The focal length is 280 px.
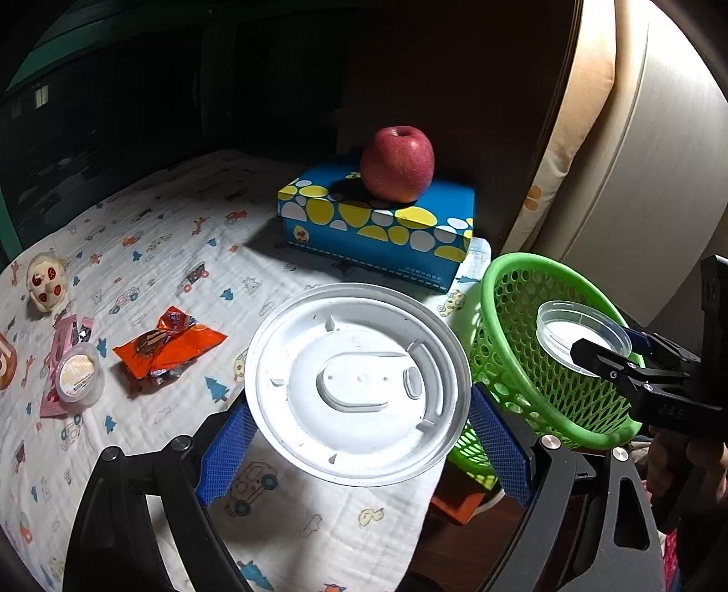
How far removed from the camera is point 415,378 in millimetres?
120

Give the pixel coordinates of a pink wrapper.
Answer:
(63, 337)

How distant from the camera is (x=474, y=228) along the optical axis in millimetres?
405

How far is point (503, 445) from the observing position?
75mm

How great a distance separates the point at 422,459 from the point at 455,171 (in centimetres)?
38.2

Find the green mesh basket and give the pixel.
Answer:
(514, 355)

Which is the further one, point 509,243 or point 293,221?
point 509,243

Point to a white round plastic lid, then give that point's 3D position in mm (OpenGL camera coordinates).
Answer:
(357, 383), at (-3, -37, -114)

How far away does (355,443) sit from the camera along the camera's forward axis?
0.101 m

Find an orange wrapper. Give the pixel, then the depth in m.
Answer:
(168,346), 0.209 m

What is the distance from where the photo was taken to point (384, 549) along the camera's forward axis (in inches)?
5.36

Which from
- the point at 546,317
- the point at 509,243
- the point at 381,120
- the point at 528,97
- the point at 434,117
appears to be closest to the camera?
the point at 546,317

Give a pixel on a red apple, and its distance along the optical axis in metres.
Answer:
(397, 164), 0.252 metres

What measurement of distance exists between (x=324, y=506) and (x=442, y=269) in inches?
10.12

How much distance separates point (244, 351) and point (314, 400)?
0.168 meters

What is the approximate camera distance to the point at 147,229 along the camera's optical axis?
37.2 cm

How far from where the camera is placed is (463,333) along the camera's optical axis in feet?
0.907

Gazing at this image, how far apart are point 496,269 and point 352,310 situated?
0.223 m

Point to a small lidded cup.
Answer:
(79,378)

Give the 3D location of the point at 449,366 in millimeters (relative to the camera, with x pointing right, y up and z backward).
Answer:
(39, -31, -120)

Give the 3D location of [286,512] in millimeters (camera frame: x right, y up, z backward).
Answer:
(-56, -155, -152)

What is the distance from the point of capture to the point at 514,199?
1.150 ft

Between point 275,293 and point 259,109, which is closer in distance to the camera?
point 275,293
